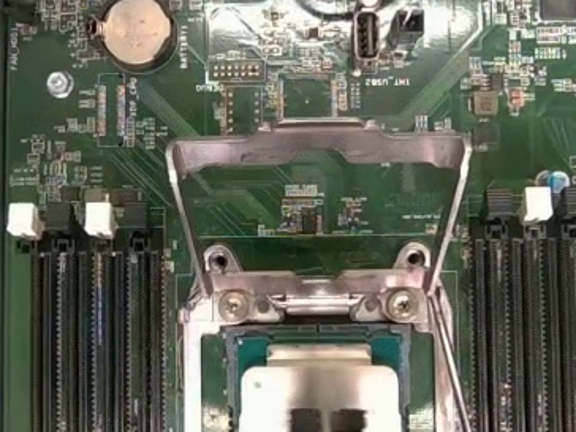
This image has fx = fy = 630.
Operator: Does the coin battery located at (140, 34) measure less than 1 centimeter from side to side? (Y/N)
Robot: N
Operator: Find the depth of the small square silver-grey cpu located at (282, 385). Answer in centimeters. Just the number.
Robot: 16.9
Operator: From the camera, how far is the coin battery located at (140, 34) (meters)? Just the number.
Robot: 0.178
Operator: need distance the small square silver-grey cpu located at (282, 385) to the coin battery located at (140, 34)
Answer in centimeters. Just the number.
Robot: 10.5
